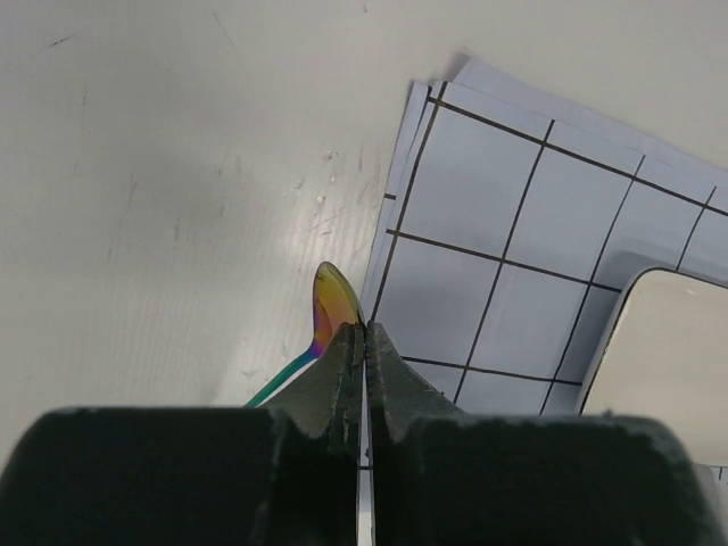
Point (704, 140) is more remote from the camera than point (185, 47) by 109 millimetres.
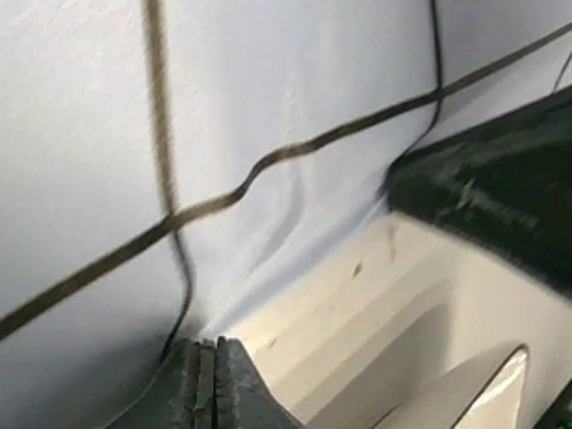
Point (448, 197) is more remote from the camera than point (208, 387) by 71 millimetres.
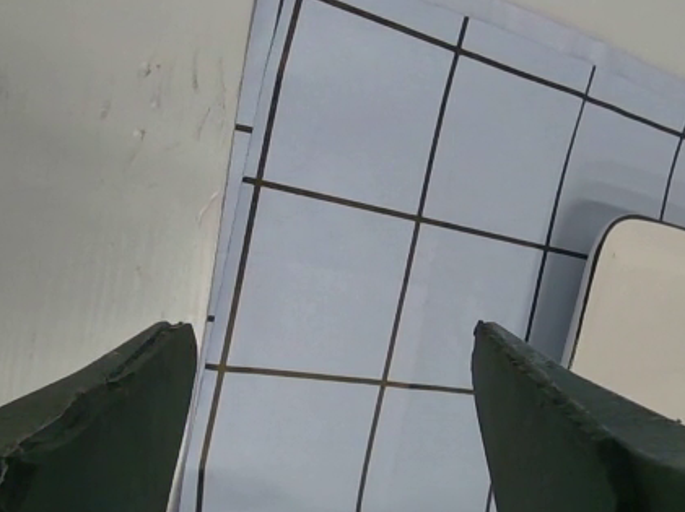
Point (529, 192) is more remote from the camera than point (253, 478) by 47 millimetres.
